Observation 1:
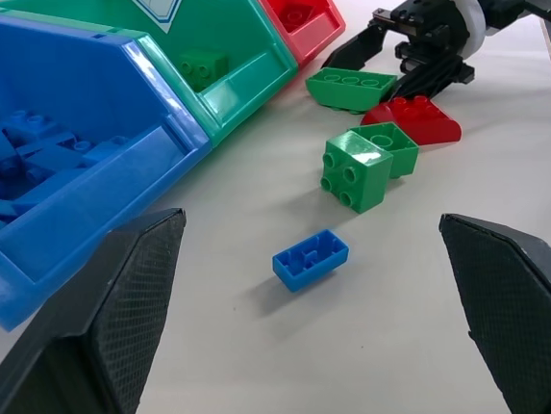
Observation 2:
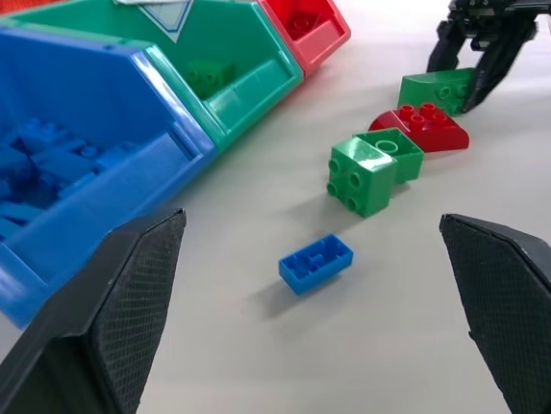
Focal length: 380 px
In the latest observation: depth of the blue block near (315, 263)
Approximately 172 millimeters
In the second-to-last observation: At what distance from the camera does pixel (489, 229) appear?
Approximately 80 millimeters
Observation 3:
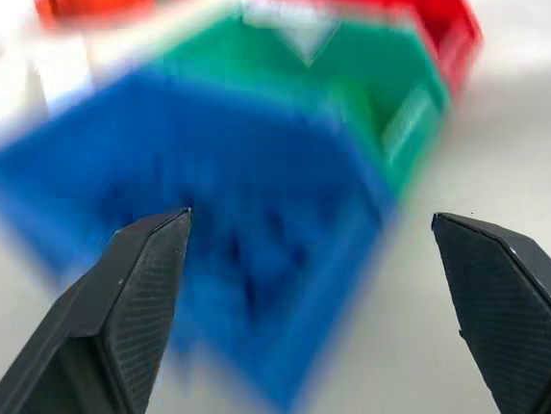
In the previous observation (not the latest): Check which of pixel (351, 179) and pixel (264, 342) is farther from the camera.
Pixel (351, 179)
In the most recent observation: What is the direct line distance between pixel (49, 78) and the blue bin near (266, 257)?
Approximately 371 millimeters
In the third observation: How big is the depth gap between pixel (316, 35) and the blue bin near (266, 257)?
Approximately 85 millimeters
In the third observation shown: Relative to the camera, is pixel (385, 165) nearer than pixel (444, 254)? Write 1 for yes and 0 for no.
0
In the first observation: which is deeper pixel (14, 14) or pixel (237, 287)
Pixel (14, 14)
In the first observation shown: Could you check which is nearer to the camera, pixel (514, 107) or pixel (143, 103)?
Pixel (143, 103)
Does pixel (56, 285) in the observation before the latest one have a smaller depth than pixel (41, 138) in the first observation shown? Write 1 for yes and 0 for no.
1
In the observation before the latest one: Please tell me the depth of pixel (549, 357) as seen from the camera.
Approximately 62 millimeters
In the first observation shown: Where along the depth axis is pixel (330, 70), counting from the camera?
Approximately 295 millimeters
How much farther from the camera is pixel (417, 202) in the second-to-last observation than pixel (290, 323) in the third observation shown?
75 millimeters
